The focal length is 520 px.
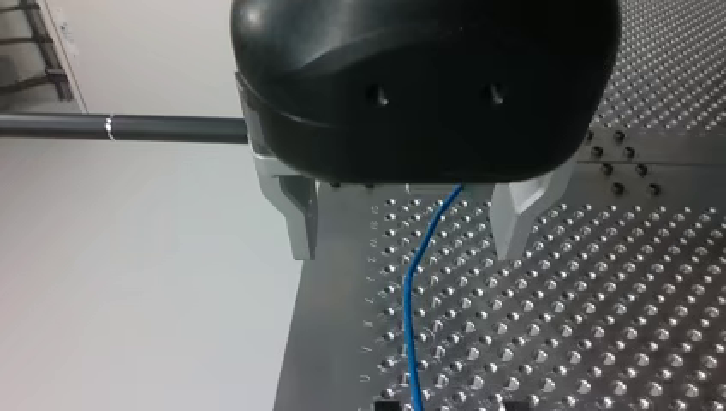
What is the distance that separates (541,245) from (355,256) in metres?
0.141

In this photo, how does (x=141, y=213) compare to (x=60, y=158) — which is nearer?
(x=141, y=213)

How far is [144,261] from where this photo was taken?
1.267 meters

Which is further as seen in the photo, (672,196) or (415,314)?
(672,196)

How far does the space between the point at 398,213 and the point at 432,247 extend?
48 mm

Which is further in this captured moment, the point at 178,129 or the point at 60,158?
the point at 60,158

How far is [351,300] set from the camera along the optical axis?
0.347 m

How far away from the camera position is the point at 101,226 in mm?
1390

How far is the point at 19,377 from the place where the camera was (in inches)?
39.52

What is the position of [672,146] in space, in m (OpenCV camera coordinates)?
(0.292, -0.073, 0.503)

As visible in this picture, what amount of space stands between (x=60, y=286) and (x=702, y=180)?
127.1 cm

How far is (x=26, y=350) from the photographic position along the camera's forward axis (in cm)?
106.0

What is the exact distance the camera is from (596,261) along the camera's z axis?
0.377m

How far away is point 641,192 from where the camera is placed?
44.4cm

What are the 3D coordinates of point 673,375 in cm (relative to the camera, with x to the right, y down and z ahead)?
(17.6, 8.9, 30.2)

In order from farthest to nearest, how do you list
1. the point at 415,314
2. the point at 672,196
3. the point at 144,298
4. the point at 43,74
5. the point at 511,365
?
the point at 43,74 > the point at 144,298 > the point at 672,196 > the point at 415,314 > the point at 511,365

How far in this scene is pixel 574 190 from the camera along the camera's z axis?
17.53 inches

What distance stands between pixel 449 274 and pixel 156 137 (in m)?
0.410

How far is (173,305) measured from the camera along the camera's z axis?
113.9 cm

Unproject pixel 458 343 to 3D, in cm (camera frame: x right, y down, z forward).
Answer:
(5.5, 7.5, 32.1)

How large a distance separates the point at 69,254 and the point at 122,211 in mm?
185

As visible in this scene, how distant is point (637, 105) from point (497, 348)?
0.390m

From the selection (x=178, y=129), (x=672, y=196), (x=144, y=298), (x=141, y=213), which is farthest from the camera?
(x=141, y=213)
